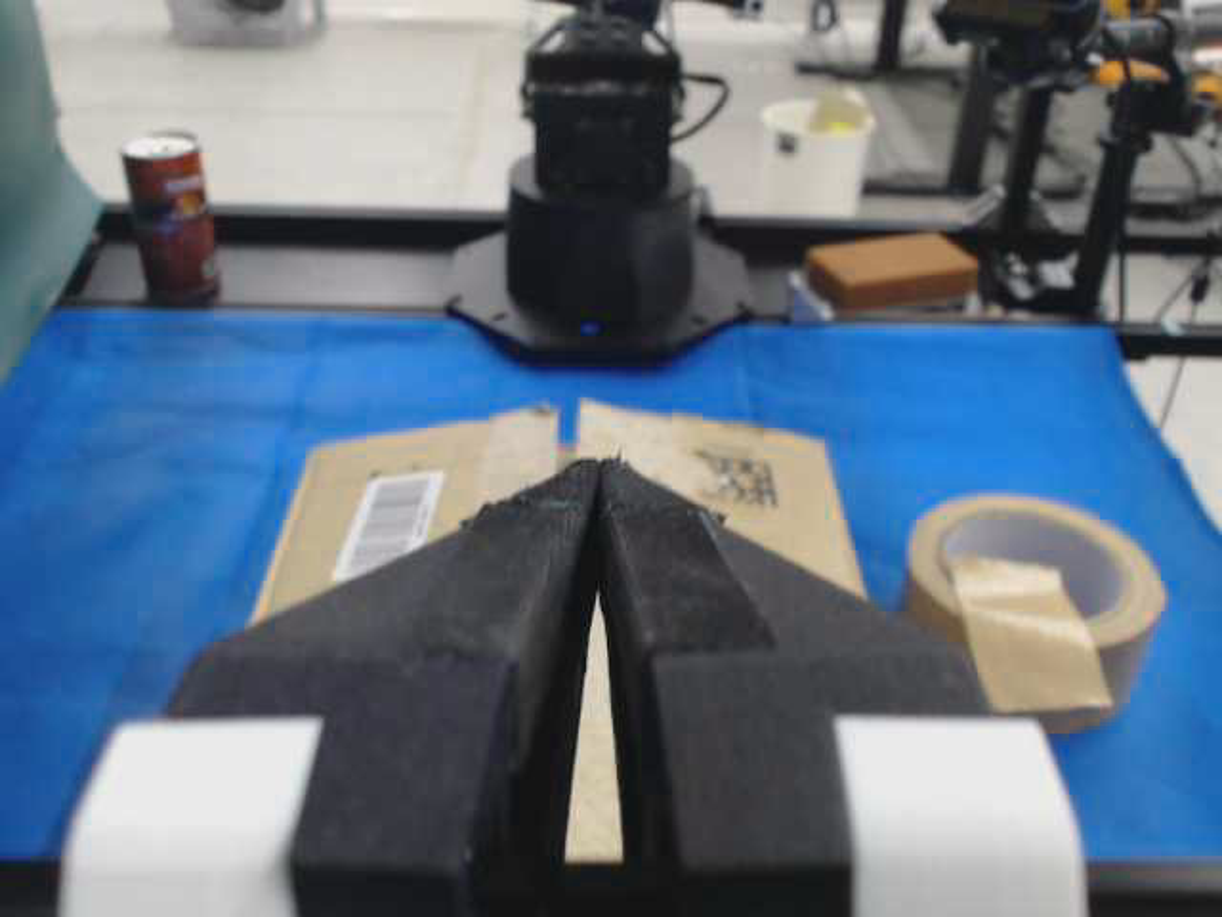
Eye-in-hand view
Give me the width of the red can, please. In inches, please. Round it.
Answer: 2 in
How long does the brown block measure from end to end?
1) 13 in 2) 3 in 3) 8 in 4) 5 in
Answer: 4)
How far does the brown block lie from the point of view of this shot?
1) 16 in 2) 32 in
Answer: 2)
Find the distance between the red can and the camera.
1) 3 in 2) 15 in 3) 32 in 4) 7 in
Answer: 3)
wondering how long the red can is
1) 5 in 2) 7 in
Answer: 1)
How far from the brown block at (886, 268) is the red can at (170, 213)?
1) 5 in 2) 19 in 3) 9 in
Answer: 2)
